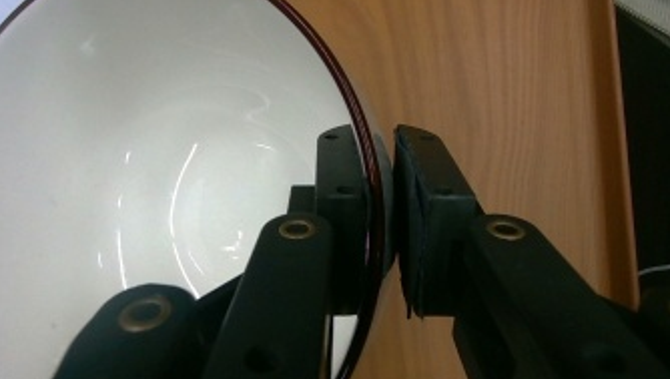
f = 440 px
Q1. Out of pixel (368, 37) and pixel (616, 205), which is closer in?
A1. pixel (616, 205)

Q2. In this picture, how far from the camera is pixel (502, 87), in mm? Number only.
A2. 192

Q3. What's the camera's distance to pixel (634, 189), in mm? Number only.
A3. 187

Q4. how far is pixel (502, 87) from pixel (368, 37) in real life
I need it in mm. Number only.
A4. 65

